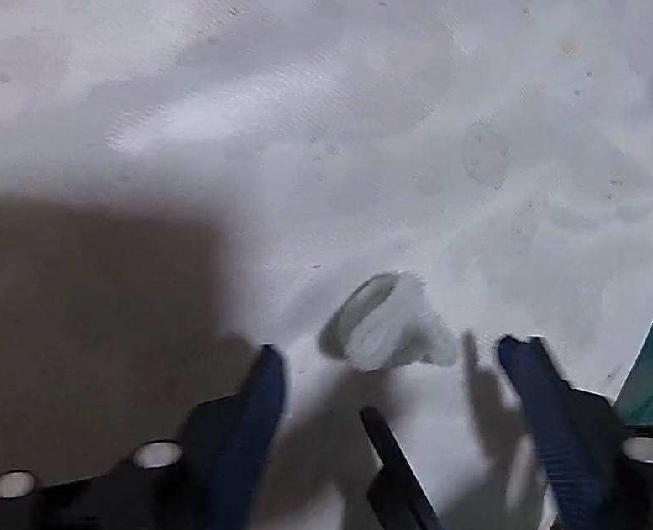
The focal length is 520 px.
1. How far apart are point <245, 209> and point <524, 11> in real space, point to point? (Unit: cm) Number only.
13.1
2. Please report the distance between the lens and point <524, 11>. (Unit: cm) Number only.
16.8
3. Pick the nearer of point <208, 207> and point <504, 455>.
point <208, 207>
